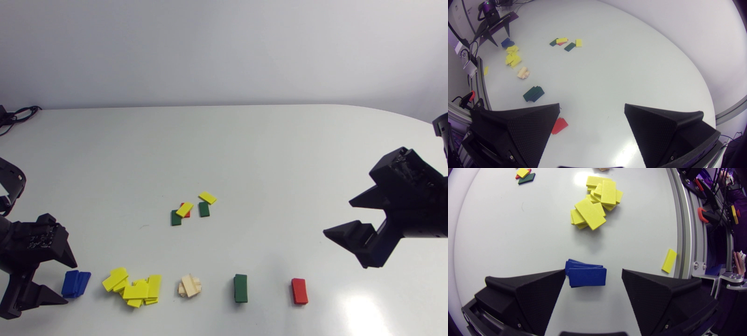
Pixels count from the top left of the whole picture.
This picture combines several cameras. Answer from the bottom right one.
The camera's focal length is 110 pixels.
(1) How far is the stray yellow brick at pixel [668, 261] from where the picture was taken? Measure in centimetres.
Solution: 15.5
(2) Q: distance between pixel [625, 191] and the stray yellow brick at pixel [668, 261]? Measure in centimetres.
Solution: 14.9
(3) How far does pixel [546, 198] lie from the point of view of this shot? Measure in centimetres.
Solution: 16.6
(4) Pixel [608, 283]: more than 20 centimeters from the lens or not?
Solution: No.
